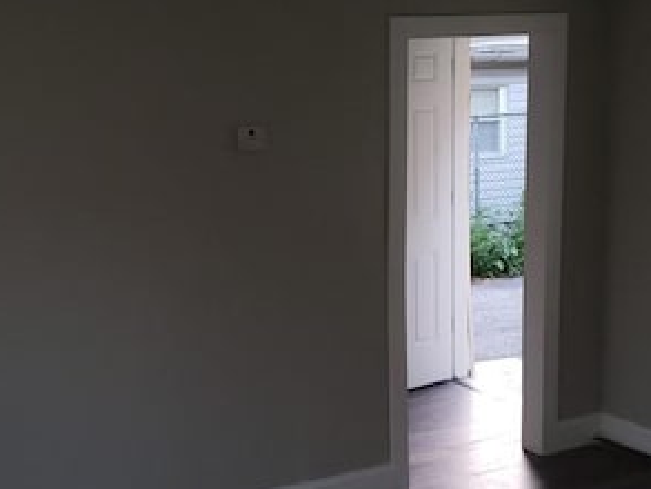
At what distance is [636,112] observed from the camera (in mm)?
5120

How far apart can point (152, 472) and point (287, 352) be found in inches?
27.7

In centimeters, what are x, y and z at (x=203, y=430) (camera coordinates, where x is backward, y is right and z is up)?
(-440, -47, -71)

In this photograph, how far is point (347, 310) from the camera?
4671 mm

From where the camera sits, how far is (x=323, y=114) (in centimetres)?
449

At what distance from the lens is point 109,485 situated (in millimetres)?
4239

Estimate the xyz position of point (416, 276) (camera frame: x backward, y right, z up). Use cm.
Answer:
(-647, 52, -18)

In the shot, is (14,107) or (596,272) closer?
(14,107)

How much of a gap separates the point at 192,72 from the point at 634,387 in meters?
2.58

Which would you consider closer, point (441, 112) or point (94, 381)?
point (94, 381)

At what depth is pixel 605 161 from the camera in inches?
208

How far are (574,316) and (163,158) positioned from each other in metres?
2.21

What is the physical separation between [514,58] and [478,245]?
5.82 feet

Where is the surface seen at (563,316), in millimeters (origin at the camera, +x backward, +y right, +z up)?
(-5314, 1108, -337)

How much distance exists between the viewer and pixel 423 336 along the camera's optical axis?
6.54m

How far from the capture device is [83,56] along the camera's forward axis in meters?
3.98

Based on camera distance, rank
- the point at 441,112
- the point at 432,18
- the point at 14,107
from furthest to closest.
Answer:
the point at 441,112, the point at 432,18, the point at 14,107

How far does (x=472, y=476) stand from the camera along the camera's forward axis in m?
5.09

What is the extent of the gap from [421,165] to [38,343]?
2.95 m

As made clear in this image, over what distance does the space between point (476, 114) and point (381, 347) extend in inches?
298

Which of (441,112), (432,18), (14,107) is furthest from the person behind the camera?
(441,112)

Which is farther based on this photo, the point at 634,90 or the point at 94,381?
the point at 634,90

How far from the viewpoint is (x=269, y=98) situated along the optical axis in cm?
436
